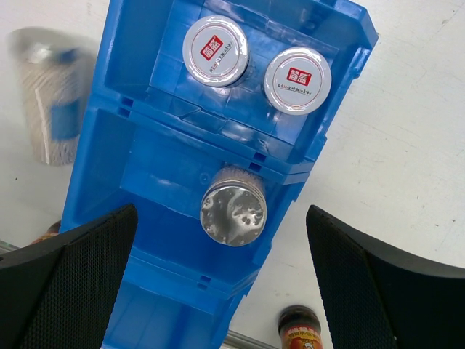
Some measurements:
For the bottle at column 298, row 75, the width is 2.4 inches.
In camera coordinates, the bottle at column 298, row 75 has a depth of 10.1 inches.
